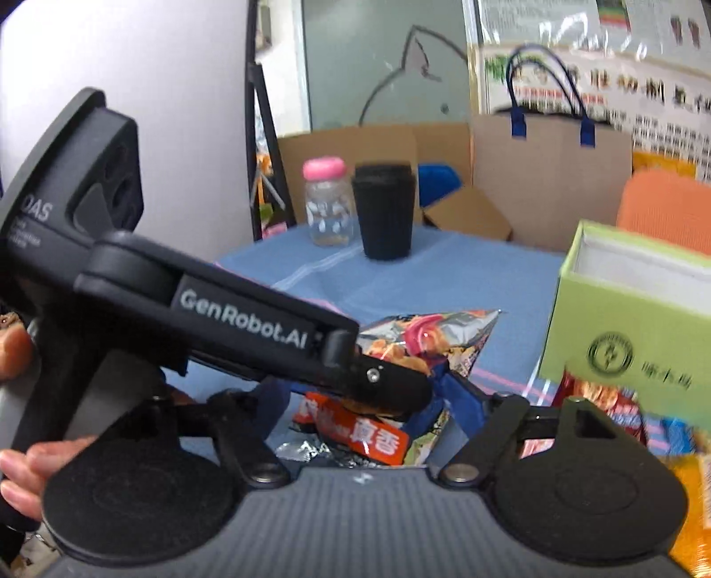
**Estimate the distance that separates the point at x=163, y=262 and the brown paper bag seen at x=551, y=178. Round it.**
approximately 84 cm

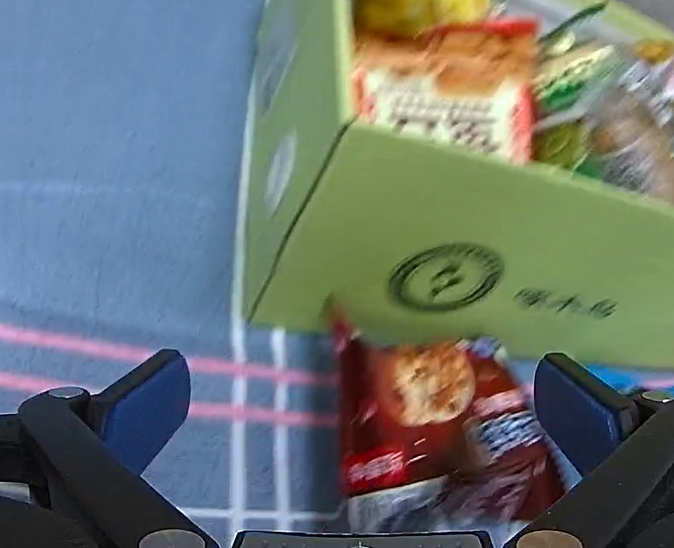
**Estimate the distance that separates the red-and-orange packet seen at x=450, y=88 and the red cookie packet seen at x=437, y=428. Round it.**
approximately 11 cm

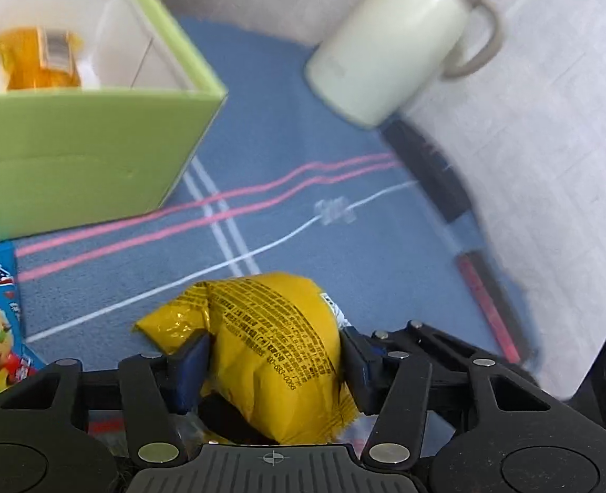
**Estimate the distance that separates the white thermos jug seen at x=402, y=33 and the orange packet seen at x=39, y=59. Round it.**
approximately 37 cm

